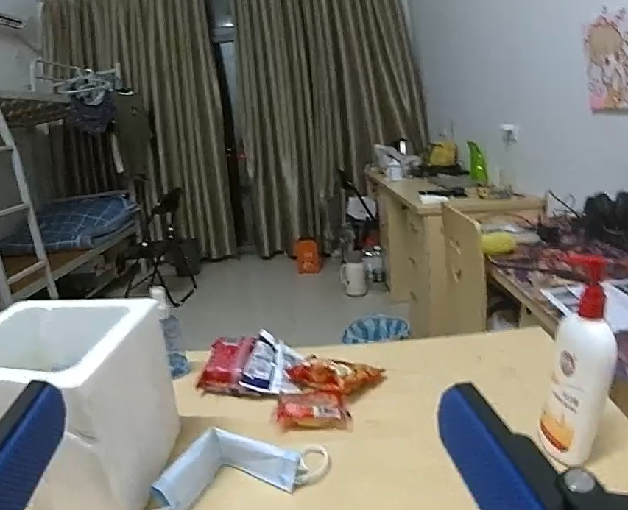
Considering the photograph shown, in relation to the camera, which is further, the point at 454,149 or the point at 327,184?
the point at 327,184

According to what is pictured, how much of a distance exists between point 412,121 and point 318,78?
2.760ft

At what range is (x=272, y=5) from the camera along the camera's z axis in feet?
10.803

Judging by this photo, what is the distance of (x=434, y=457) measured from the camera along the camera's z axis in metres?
0.398

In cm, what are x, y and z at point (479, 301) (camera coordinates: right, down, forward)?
(36.8, 10.1, 94.9)

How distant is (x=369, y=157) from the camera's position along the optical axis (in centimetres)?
363.5

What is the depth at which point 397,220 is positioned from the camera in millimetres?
2491

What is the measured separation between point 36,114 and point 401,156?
2.573m

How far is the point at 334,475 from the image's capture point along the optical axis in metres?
0.386

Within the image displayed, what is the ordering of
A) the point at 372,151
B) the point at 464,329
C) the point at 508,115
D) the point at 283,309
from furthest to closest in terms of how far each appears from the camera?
the point at 372,151 → the point at 283,309 → the point at 508,115 → the point at 464,329

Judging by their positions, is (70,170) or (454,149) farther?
(70,170)

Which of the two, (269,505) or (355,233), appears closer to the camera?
(269,505)

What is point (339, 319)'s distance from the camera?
8.346ft

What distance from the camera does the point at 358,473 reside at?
38.8cm

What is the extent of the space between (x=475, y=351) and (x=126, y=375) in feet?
1.508

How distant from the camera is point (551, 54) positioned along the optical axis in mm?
1426

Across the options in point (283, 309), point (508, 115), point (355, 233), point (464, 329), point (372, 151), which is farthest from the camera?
point (372, 151)

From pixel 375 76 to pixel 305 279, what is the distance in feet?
5.726

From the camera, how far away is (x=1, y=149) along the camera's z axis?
1667 mm

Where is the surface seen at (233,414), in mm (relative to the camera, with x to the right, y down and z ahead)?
(-89, 184, 492)

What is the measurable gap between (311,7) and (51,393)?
3.836m

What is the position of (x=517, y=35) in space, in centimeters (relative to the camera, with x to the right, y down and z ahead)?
(91.6, -93.4, 165.3)

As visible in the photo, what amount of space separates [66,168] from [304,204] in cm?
220.4
